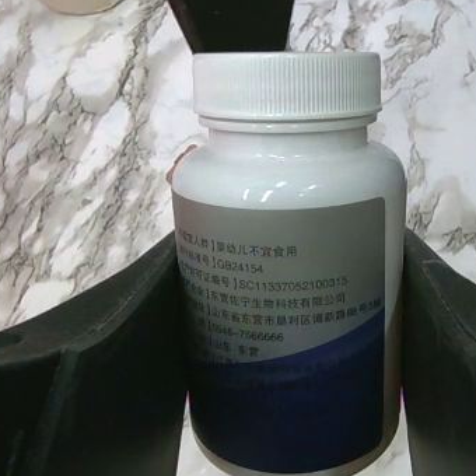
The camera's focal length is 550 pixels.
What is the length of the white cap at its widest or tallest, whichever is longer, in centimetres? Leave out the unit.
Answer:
3.6
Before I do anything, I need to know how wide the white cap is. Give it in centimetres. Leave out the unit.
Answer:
1.2
